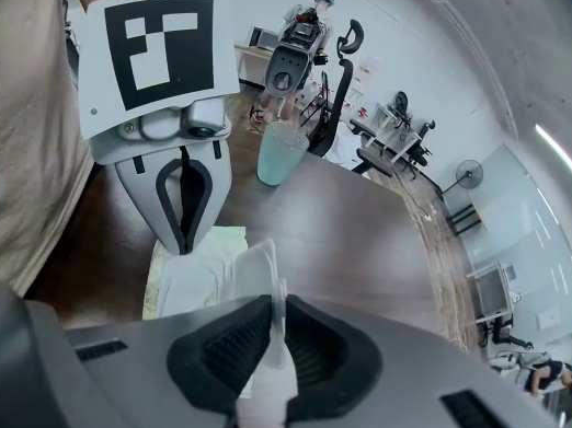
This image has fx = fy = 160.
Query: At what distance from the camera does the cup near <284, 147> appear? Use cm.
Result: 24.9 cm.
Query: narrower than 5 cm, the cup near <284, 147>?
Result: Nope.
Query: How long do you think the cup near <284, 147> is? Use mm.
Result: 115 mm.
